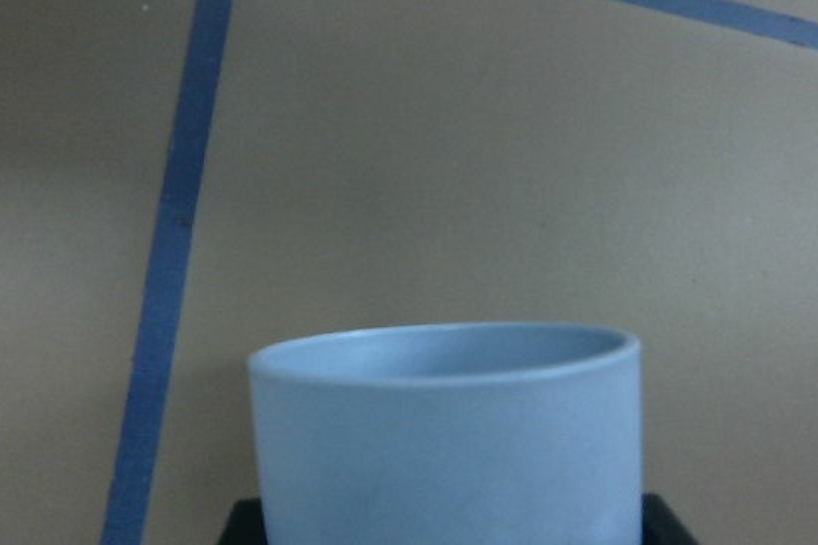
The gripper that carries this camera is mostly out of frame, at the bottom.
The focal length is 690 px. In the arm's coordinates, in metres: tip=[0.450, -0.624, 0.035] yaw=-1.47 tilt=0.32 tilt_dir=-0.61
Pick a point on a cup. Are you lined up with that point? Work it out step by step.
Cup: at (451, 467)
Where the gripper would land: (446, 527)
Offset right in the image ≈ -0.011 m
Offset up in the image ≈ 0.020 m
Image right, in the arm's axes = (cos(yaw), sin(yaw)) = (cos(-1.47), sin(-1.47)) = (0.101, -0.995)
Image up, in the arm's axes = (-sin(yaw), cos(yaw)) = (0.995, 0.101)
Move = offset right × image right + offset up × image up = -0.011 × (0.101, -0.995) + 0.020 × (0.995, 0.101) = (0.019, 0.013) m
Goal = tip + move = (0.450, -0.624) + (0.019, 0.013) = (0.469, -0.611) m
Distance to move = √(0.019² + 0.013²) = 0.023 m
Lined up (within 0.02 m)? 0.023 ≥ 0.02, so no
